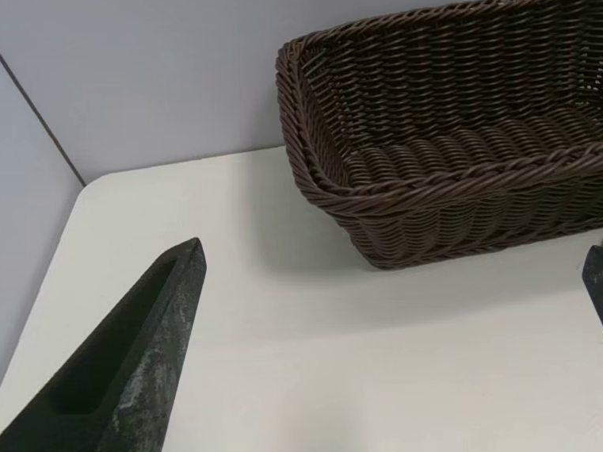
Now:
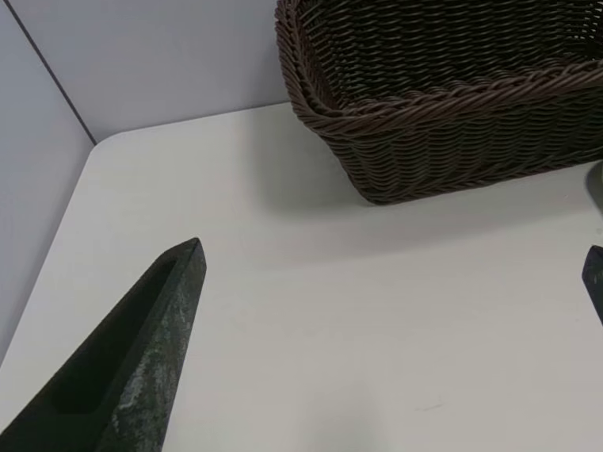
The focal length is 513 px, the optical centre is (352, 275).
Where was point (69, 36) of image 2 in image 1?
[57, 77]
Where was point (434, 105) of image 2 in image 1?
[450, 186]
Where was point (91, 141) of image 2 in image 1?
[79, 182]
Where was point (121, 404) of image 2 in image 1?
on the gripper
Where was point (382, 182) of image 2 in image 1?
[388, 251]
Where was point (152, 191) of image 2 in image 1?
[143, 243]
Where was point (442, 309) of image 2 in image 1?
[452, 396]
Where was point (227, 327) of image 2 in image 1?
[222, 408]
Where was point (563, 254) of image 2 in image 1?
[580, 335]
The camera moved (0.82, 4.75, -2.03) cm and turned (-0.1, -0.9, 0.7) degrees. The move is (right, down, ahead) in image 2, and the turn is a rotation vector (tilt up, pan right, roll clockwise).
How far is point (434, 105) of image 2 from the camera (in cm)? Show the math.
Same point in image 1: (450, 186)
Lens distortion: small
Without the rotation = (450, 186) rotated by (0.1, 0.9, -0.7) degrees = (457, 184)
Parallax in y = 184 - 105 = 79 px
Pixels from centre = 184 - 275 = -91 px
Depth = (focal length × move down - pixels from centre × move ahead) / parallax = (513 × 4.75 - (-91) × (-2.03)) / 79 = (2436.75 - 184.73) / 79 = 2252.02 / 79 = 28.5 cm
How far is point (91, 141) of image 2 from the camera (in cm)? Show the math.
Same point in image 1: (79, 182)
Lens distortion: small
Without the rotation = (79, 182) rotated by (0.1, 0.9, -0.7) degrees = (88, 185)
Parallax in y = 185 - 141 = 44 px
Pixels from centre = 185 - 275 = -90 px
Depth = (focal length × move down - pixels from centre × move ahead) / parallax = (513 × 4.75 - (-90) × (-2.03)) / 44 = (2436.75 - 182.7) / 44 = 2254.05 / 44 = 51.2 cm
